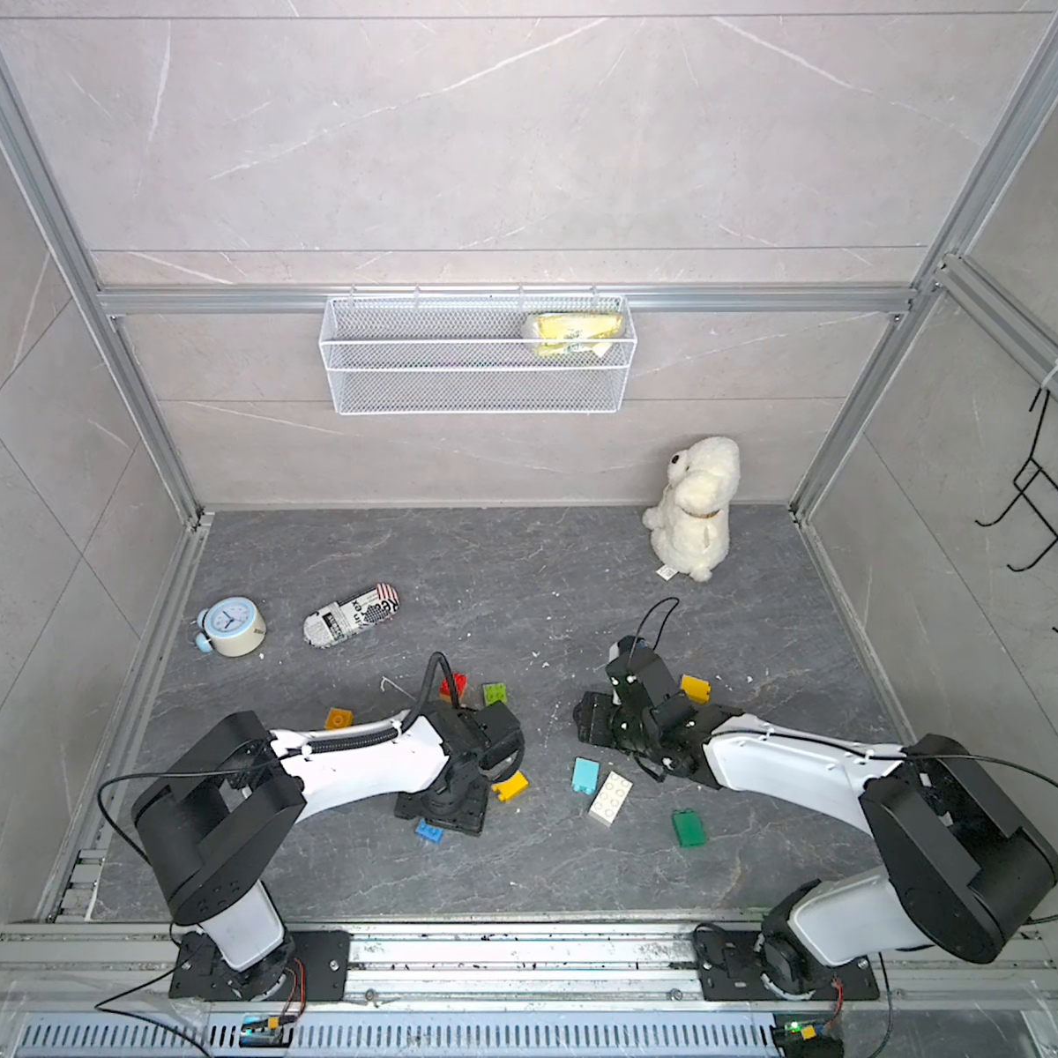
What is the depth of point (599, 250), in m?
0.898
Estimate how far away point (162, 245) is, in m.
0.896
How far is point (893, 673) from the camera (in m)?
1.049
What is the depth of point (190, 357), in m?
1.024
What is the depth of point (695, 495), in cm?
100.9
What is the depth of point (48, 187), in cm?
81.4
